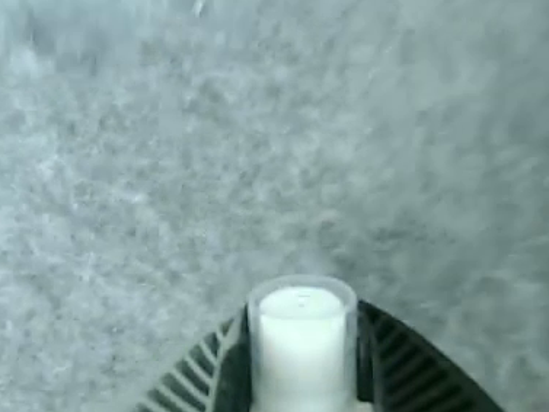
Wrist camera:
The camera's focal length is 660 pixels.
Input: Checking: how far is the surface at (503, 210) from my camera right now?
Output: The surface at (503, 210) is at a depth of 17.0 cm.
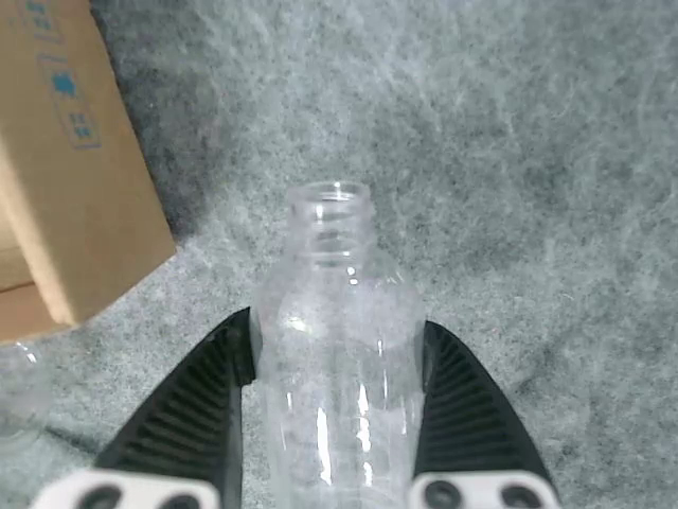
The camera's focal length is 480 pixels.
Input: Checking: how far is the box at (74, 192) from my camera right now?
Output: The box at (74, 192) is at a depth of 10.0 cm.
